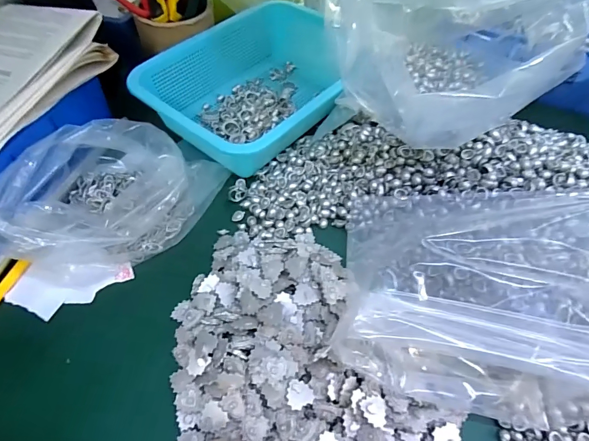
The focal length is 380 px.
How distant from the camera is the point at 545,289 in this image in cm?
31.1

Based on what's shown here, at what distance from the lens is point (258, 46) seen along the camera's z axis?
517 millimetres

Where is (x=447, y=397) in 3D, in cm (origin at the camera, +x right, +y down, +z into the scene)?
(11.4, 13.2, 28.9)

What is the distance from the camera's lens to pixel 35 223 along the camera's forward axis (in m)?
0.32

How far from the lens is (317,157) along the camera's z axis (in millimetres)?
414

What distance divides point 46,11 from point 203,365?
0.36 m

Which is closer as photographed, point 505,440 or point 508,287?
point 505,440

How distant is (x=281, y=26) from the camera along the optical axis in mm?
523

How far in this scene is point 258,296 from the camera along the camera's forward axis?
1.017 feet

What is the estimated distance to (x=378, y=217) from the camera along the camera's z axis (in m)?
0.38

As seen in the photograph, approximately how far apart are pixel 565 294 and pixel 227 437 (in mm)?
282

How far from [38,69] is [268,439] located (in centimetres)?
34.7

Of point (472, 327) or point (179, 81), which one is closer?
point (472, 327)

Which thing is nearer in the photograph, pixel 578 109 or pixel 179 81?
pixel 179 81

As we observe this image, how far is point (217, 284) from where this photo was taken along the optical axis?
0.33 m

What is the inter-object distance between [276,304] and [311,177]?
16.4cm

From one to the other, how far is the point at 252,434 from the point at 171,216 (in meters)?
0.21

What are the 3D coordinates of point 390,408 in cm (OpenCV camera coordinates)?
(6.7, 13.0, 26.7)

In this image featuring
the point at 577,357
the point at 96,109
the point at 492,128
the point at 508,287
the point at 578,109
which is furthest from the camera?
the point at 578,109

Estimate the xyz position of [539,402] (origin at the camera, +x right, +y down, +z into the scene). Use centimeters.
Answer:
(17.9, 13.3, 28.4)

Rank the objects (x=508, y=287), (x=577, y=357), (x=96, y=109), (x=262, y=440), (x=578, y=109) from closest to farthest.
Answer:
(x=577, y=357) < (x=262, y=440) < (x=508, y=287) < (x=96, y=109) < (x=578, y=109)

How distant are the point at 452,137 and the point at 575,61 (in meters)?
0.16

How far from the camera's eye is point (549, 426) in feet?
0.91
